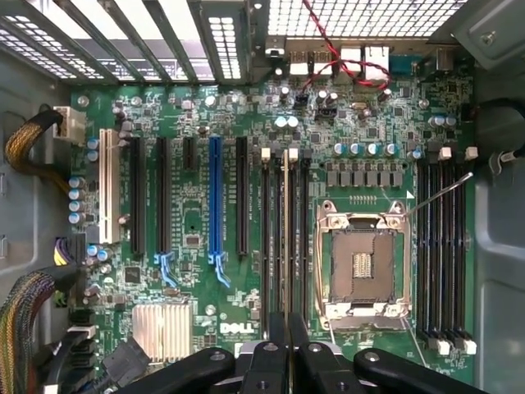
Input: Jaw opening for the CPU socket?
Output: 7.8 cm
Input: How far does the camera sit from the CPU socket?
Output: 25.9 cm
